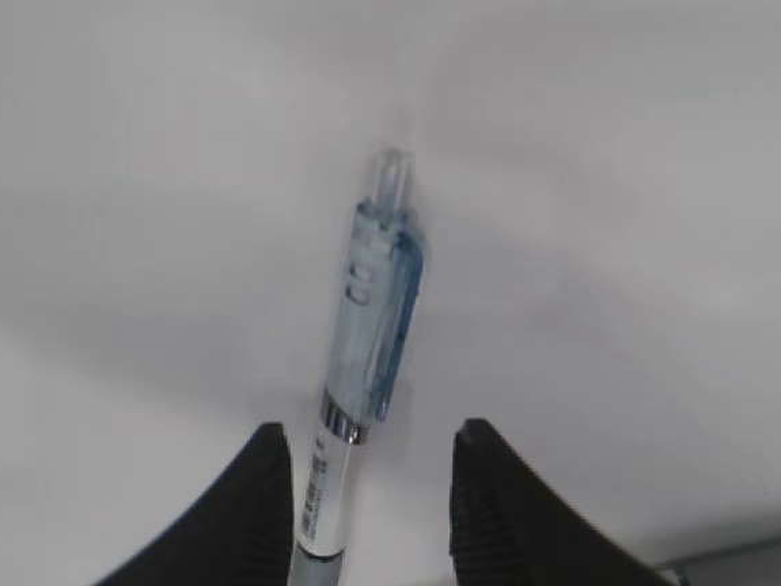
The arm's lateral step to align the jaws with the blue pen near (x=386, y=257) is 4 millimeters right.
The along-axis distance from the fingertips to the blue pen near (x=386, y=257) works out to 28 millimeters.
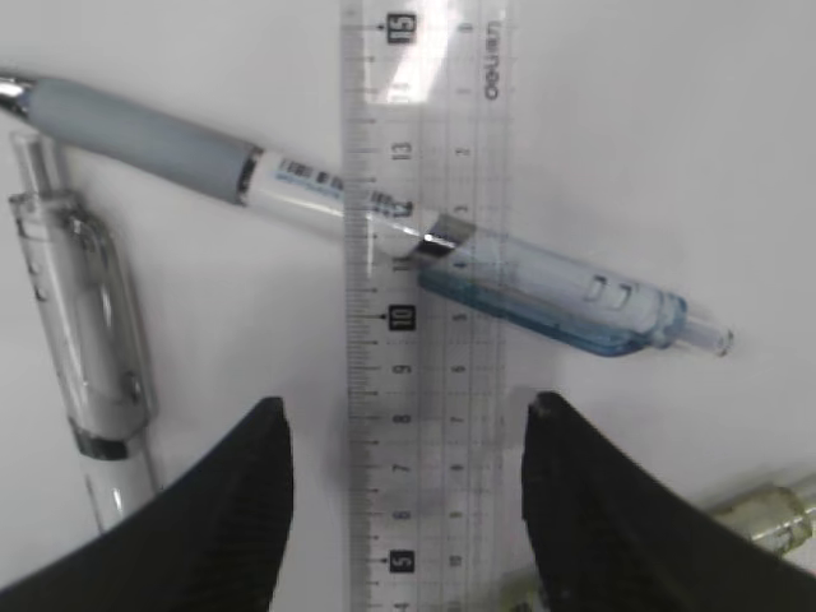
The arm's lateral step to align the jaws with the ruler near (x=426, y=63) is 4 millimeters right.
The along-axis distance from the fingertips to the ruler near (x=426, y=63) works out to 17 millimeters.
